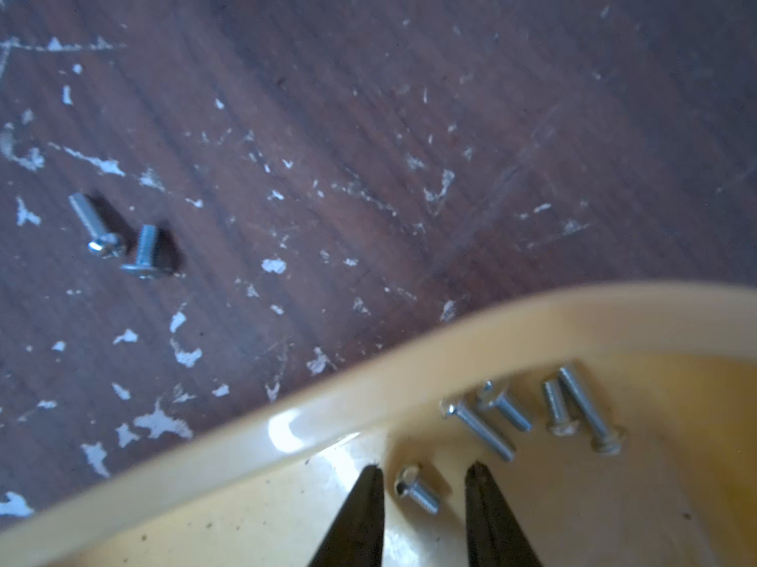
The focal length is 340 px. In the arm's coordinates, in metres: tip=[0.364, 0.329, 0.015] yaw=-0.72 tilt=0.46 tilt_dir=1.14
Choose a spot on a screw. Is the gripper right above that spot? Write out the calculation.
Screw: at (107, 244)
Where the gripper would land: (420, 487)
Error right in the image ≈ -0.098 m
Error up in the image ≈ 0.065 m
Image right, in the arm's axes = (cos(yaw), sin(yaw)) = (cos(-0.72), sin(-0.72)) = (0.752, -0.659)
Image up, in the arm's axes = (-sin(yaw), cos(yaw)) = (0.659, 0.752)
Move = error right × image right + error up × image up = -0.098 × (0.752, -0.659) + 0.065 × (0.659, 0.752) = (-0.031, 0.113) m
Goal = tip + move = (0.364, 0.329) + (-0.031, 0.113) = (0.333, 0.442) m
Length of the move = √((-0.031)² + 0.113²) = 0.117 m
Lined up (within 0.02 m)? 0.117 ≥ 0.02, so no
